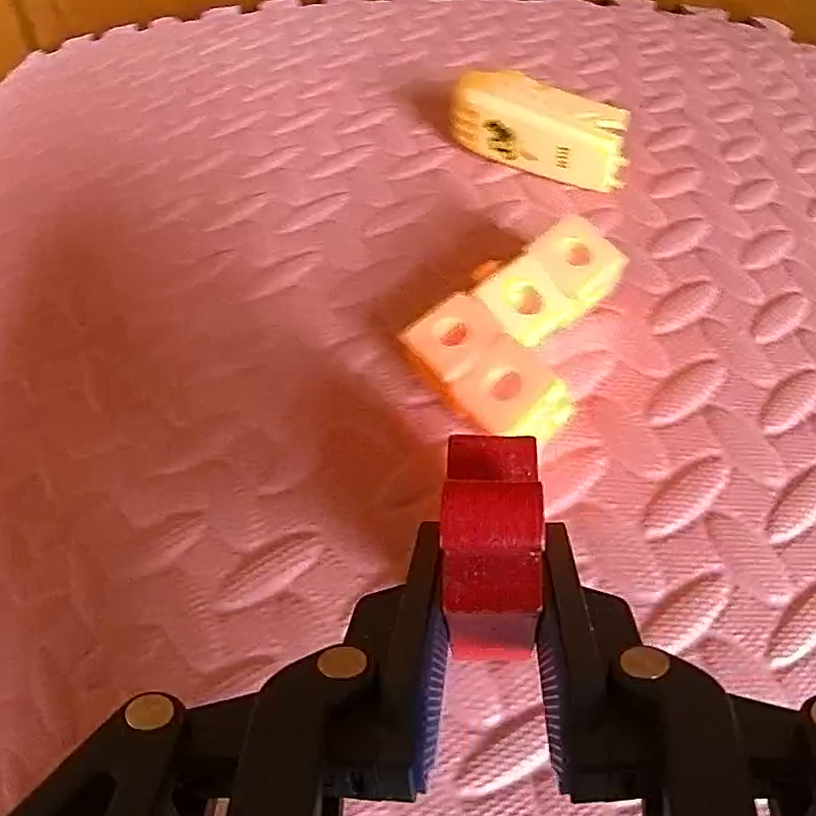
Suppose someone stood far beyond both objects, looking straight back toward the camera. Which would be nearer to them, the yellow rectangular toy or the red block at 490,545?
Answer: the yellow rectangular toy
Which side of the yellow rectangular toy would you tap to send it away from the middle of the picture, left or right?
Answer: left
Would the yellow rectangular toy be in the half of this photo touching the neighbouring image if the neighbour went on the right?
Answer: yes
